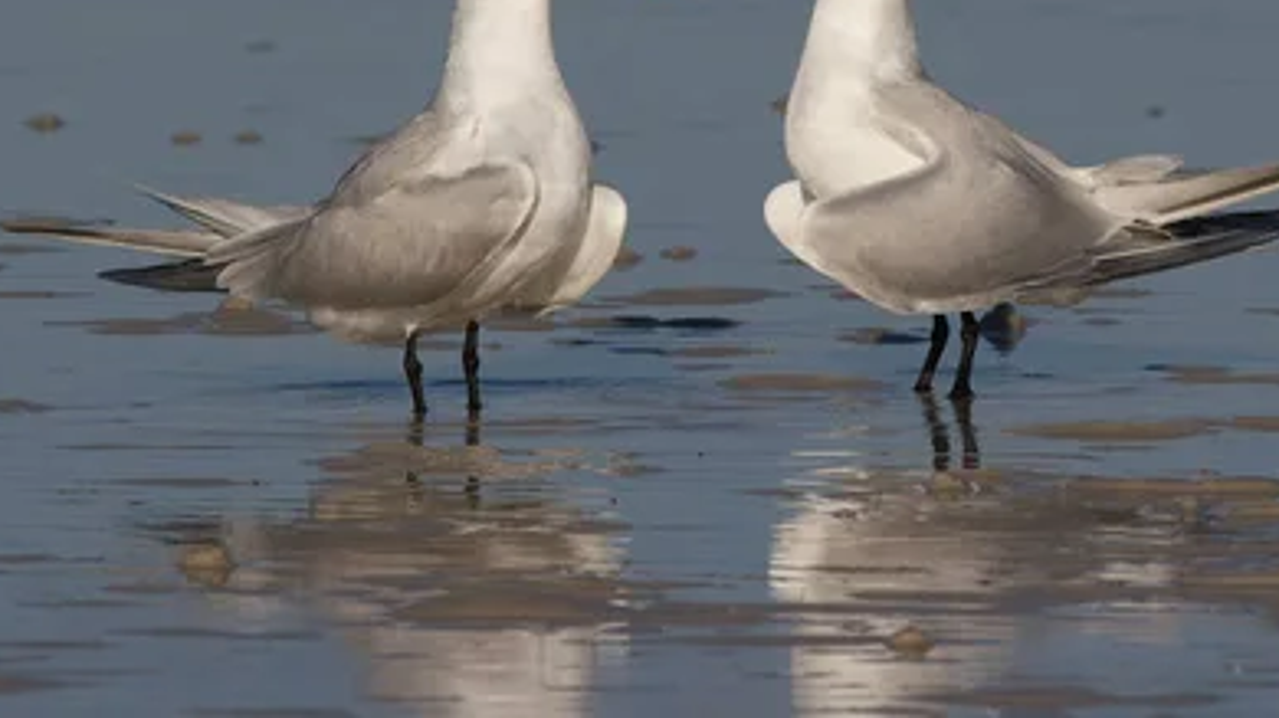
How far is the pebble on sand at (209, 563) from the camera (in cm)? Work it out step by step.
Endpoints: (176, 565), (235, 565)
Real size ~ 11.4 cm
Apparent size = 235 - 176 = 59 px
Focal length ~ 4670 px
Depth = focal length * real size / apparent size = 4670 * 11.4 / 59 = 902.3 cm
